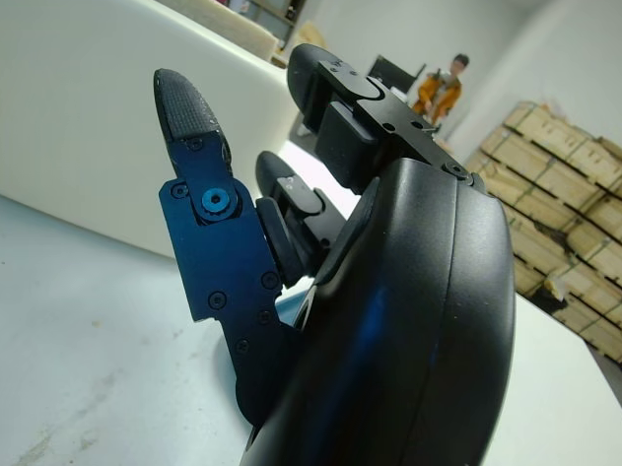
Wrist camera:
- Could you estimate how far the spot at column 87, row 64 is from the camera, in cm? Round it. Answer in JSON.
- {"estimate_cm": 17}
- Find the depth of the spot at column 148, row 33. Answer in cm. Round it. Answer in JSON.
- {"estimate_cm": 16}
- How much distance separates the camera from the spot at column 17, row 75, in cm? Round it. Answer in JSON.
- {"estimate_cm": 17}
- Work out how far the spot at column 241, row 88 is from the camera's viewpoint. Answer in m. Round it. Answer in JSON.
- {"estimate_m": 0.18}
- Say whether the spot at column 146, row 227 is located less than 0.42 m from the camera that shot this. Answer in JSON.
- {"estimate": true}
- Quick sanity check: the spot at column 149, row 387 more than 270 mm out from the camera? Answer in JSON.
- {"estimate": false}
